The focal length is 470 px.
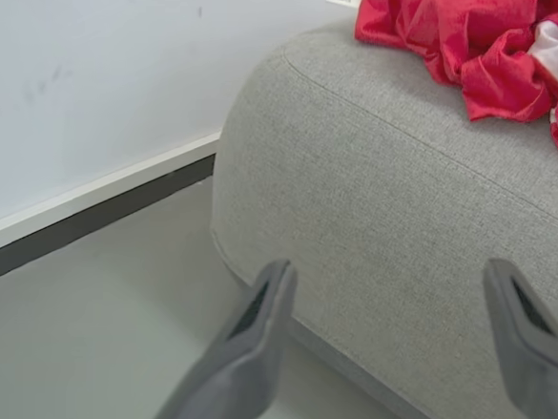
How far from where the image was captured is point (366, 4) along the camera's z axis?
1.297ft

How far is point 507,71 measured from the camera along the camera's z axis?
12.22 inches

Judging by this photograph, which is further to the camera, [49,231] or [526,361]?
[49,231]

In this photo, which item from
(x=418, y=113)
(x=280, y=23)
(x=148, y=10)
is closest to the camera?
(x=418, y=113)

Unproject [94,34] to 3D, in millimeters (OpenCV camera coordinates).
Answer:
(-185, -179, 533)

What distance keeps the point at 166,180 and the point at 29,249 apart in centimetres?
19.3

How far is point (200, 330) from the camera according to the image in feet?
1.874

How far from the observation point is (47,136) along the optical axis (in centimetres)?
55.3

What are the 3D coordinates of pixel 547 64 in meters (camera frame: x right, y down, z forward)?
(0.189, -0.105, 0.305)

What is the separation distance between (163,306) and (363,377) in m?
0.269

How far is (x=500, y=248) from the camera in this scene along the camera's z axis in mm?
297

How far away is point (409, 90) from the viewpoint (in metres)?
0.355

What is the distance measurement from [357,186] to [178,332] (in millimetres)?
319

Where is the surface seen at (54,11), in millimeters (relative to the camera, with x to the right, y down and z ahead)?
(-206, -185, 491)

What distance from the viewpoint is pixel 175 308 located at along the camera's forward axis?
23.31 inches

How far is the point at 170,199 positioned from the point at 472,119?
1.672 ft

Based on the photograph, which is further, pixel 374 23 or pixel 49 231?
pixel 49 231

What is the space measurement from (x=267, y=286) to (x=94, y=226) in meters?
0.610

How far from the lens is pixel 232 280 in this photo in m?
0.635

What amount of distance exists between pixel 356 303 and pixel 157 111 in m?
0.395

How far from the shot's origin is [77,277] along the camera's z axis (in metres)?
0.612

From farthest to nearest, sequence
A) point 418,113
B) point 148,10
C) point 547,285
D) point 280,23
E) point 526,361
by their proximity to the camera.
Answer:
point 280,23
point 148,10
point 418,113
point 547,285
point 526,361

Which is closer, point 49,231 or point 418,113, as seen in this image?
point 418,113
